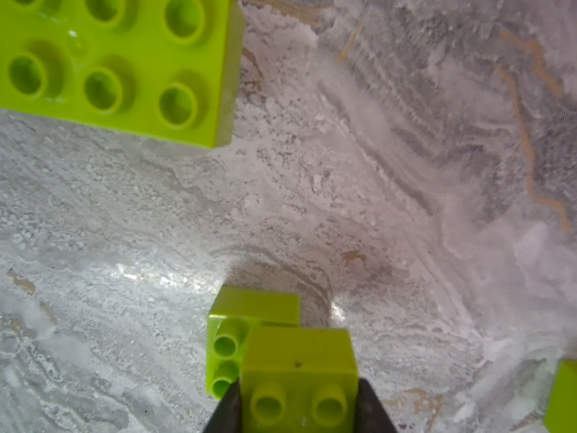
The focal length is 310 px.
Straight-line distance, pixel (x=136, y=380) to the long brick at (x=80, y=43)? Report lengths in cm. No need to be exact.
about 13 cm
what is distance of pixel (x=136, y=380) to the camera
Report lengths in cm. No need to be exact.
about 14 cm
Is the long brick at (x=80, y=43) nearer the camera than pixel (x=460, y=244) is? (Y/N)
Y
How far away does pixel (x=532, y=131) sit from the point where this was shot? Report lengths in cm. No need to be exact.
about 11 cm
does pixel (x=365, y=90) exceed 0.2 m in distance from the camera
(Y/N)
N
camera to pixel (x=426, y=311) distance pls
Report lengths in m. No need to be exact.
about 0.13 m
